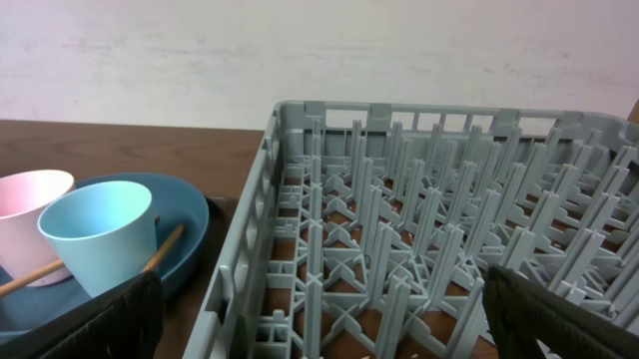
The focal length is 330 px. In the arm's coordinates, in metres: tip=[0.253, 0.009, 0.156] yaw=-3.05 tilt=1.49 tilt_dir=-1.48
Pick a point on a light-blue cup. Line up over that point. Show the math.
Light-blue cup: pixel (96, 224)
Spot straight below the gripper: below the picture
Gap right in the picture ≈ -0.192 m
Gap up in the picture ≈ 0.159 m
Picture right, in the arm's axes = (cos(yaw), sin(yaw)) = (cos(-3.05), sin(-3.05)) = (-0.996, -0.091)
Picture up, in the arm's axes = (-sin(yaw), cos(yaw)) = (0.091, -0.996)
Move = gap right × picture right + gap up × picture up = -0.192 × (-0.996, -0.091) + 0.159 × (0.091, -0.996) = (0.206, -0.141) m
New position = tip + move = (0.253, 0.009) + (0.206, -0.141) = (0.459, -0.132) m
Length of the move = √(0.206² + (-0.141)²) = 0.250 m
Lined up before moving (within 0.02 m)? 0.250 ≥ 0.02, so no
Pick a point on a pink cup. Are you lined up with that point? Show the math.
Pink cup: pixel (32, 188)
Spot straight below the gripper: below the picture
Gap right in the picture ≈ -0.259 m
Gap up in the picture ≈ 0.184 m
Picture right, in the arm's axes = (cos(yaw), sin(yaw)) = (cos(-3.05), sin(-3.05)) = (-0.996, -0.091)
Picture up, in the arm's axes = (-sin(yaw), cos(yaw)) = (0.091, -0.996)
Move = gap right × picture right + gap up × picture up = -0.259 × (-0.996, -0.091) + 0.184 × (0.091, -0.996) = (0.275, -0.160) m
New position = tip + move = (0.253, 0.009) + (0.275, -0.160) = (0.528, -0.151) m
Length of the move = √(0.275² + (-0.160)²) = 0.318 m
Lined up (within 0.02 m)? 0.318 ≥ 0.02, so no
